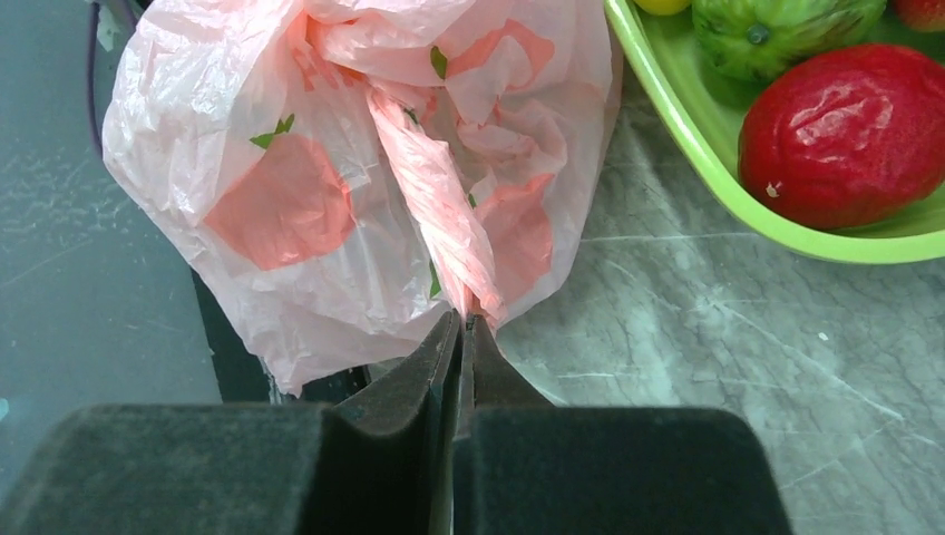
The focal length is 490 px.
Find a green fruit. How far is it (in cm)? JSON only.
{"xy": [759, 36], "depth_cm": 20.3}
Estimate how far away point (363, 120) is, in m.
0.17
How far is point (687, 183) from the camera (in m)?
0.26
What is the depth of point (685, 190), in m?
0.26
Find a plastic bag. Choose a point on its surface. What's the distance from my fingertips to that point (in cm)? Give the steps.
Where the fingertips would meet: pixel (462, 326), depth: about 14.9 cm
Plastic bag: pixel (356, 142), depth: about 17.0 cm
Ahead = object depth - fingertip depth = 17.0 - 14.9 = 2.1 cm
Right of the fingertips: about -3.8 cm
Down from the fingertips: about -6.2 cm
Straight-line distance = sqrt(ahead^2 + right^2 + down^2) = sqrt(2.1^2 + (-3.8)^2 + (-6.2)^2) = 7.6 cm
